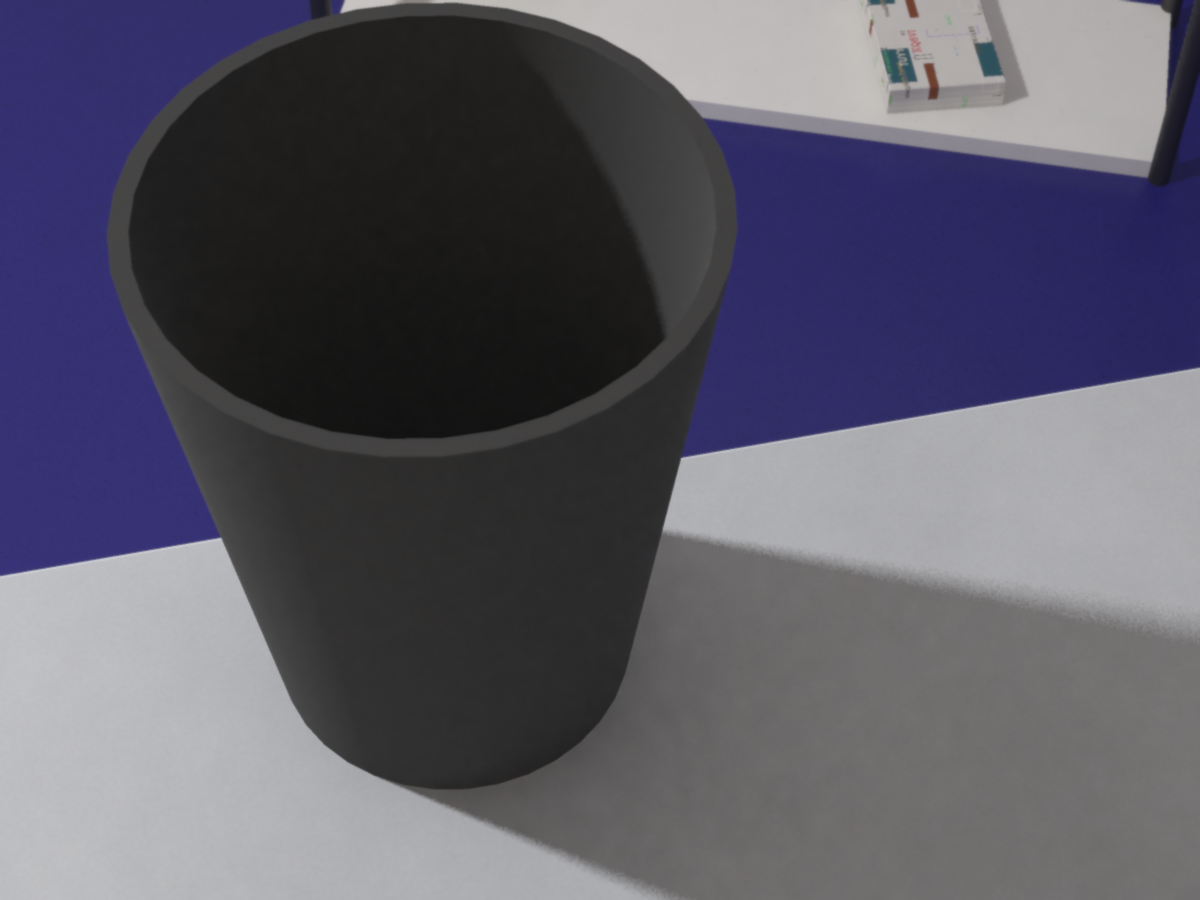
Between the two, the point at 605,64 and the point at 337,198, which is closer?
the point at 605,64

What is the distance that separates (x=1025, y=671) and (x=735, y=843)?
0.207 ft

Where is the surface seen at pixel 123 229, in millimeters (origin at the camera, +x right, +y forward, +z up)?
(-67, 330, 31)

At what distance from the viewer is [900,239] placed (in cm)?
150.3

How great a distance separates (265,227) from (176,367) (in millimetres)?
63

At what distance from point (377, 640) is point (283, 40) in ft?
0.302

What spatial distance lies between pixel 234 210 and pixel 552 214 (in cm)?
5.2

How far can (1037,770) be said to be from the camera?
402 mm

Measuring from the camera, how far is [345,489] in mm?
314

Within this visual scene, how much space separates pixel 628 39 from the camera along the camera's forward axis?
62.91 inches

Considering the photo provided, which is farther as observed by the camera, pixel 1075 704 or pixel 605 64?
pixel 1075 704

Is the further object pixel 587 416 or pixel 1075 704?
pixel 1075 704

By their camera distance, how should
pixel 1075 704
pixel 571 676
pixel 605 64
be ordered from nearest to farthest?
pixel 605 64
pixel 571 676
pixel 1075 704

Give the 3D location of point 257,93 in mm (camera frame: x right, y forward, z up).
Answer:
(-52, 357, 54)

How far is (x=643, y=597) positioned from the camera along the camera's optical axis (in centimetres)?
39.0

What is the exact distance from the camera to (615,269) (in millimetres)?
378

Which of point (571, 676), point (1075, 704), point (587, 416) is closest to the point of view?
point (587, 416)

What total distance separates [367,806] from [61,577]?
0.075 meters

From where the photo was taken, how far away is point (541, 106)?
367 millimetres

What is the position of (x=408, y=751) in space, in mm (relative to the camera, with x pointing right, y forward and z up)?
(-32, 387, -50)

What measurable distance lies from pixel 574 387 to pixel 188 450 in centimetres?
8.5

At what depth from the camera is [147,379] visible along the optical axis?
1.426 metres

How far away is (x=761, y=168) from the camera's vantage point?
1.542 metres
